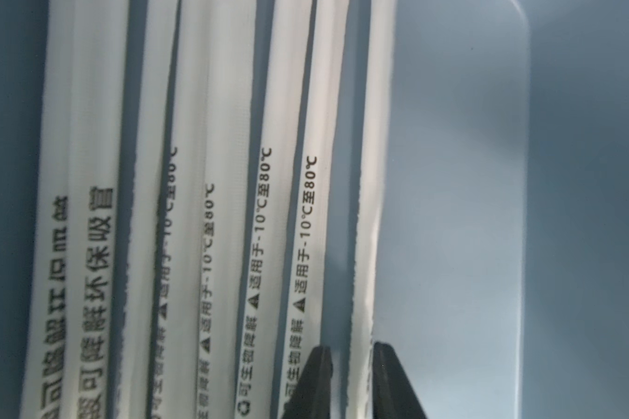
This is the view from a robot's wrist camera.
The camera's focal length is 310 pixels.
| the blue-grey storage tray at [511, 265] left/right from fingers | 6.6cm to the right. |
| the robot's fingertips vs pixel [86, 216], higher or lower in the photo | Lower. |
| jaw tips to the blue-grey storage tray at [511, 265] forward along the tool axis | 3.6cm. |
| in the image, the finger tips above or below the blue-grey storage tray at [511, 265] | Below. |
